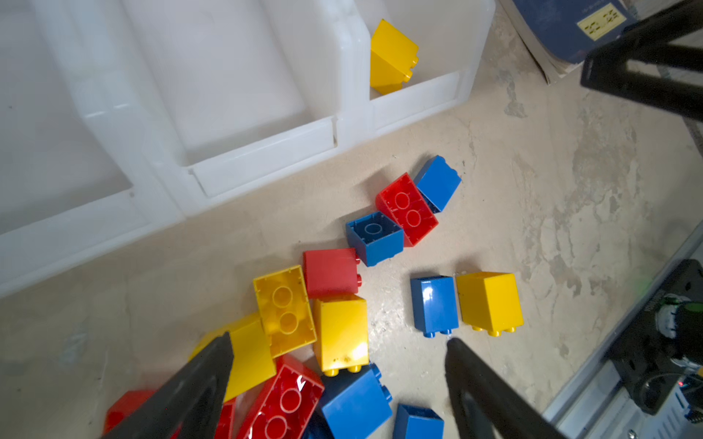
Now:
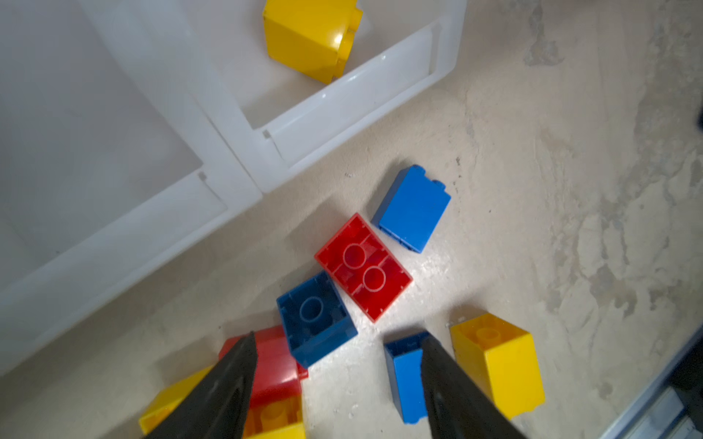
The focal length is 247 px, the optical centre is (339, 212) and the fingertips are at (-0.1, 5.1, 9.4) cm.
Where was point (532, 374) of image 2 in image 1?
[514, 301]
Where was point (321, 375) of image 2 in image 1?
[367, 289]
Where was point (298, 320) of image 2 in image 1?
[365, 232]
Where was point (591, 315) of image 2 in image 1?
[551, 289]
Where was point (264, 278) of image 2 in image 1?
[334, 213]
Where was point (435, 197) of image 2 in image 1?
[451, 177]
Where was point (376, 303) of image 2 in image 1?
[414, 234]
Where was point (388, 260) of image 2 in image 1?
[422, 208]
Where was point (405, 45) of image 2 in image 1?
[444, 78]
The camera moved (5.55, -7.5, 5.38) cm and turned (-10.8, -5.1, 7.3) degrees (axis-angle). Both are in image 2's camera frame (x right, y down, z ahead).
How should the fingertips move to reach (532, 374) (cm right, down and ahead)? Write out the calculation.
Match in image 1: (514, 301)
Lens distortion: small
Without the rotation = (514, 301) rotated by (10.8, 5.1, -7.3) degrees = (548, 231)
Parallax in y = 231 - 374 = -143 px
Pixels from centre = 231 - 212 = 19 px
Depth = (focal length * move down - pixels from centre * move ahead) / parallax = (247 * (-7.5) - 19 * 5.38) / (-143) = (-1852.5 - 102.22) / (-143) = -1954.72 / (-143) = 13.7 cm
Right of the camera ~ 10.8 cm
Down from the camera ~ 8.5 cm
Offset = (right, down, depth) - fingertips = (10.8, 8.5, 13.7) - (-0.1, 5.1, 9.4) = (10.9, 3.4, 4.3) cm
Between the fingers? no
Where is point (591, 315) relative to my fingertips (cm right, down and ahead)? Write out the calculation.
Match in image 1: (551, 289)
Lens distortion: small
Without the rotation = (551, 289) rotated by (10.8, 5.1, -7.3) degrees = (590, 215)
Parallax in y = 215 - 315 = -100 px
Pixels from centre = 215 - 212 = 3 px
Depth = (focal length * move down - pixels from centre * move ahead) / parallax = (247 * (-7.5) - 3 * 5.38) / (-100) = (-1852.5 - 16.14) / (-100) = -1868.64 / (-100) = 18.7 cm
Right of the camera ~ 19.2 cm
Down from the camera ~ 7.4 cm
Offset = (right, down, depth) - fingertips = (19.2, 7.4, 18.7) - (-0.1, 5.1, 9.4) = (19.3, 2.3, 9.3) cm
Between the fingers? no
